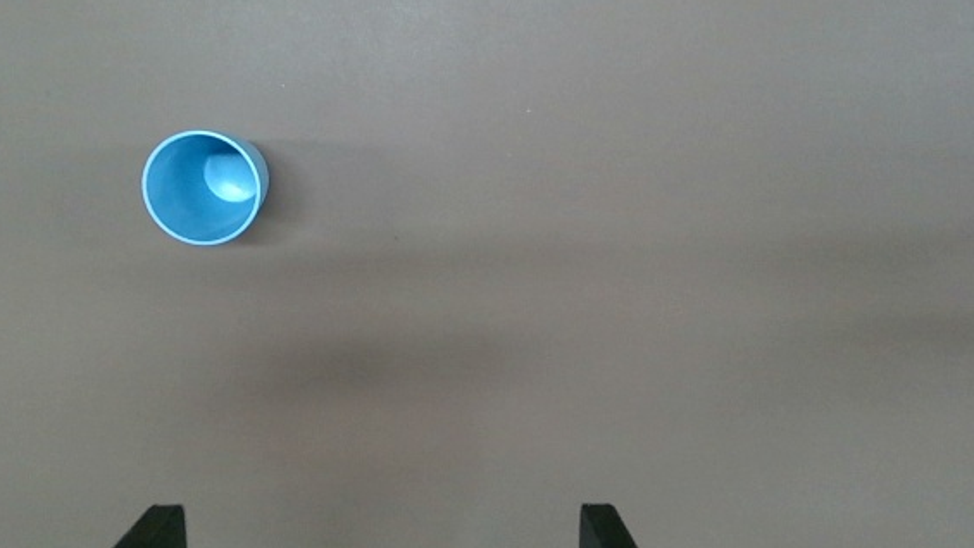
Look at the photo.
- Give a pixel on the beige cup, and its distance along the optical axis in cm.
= not visible
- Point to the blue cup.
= column 202, row 186
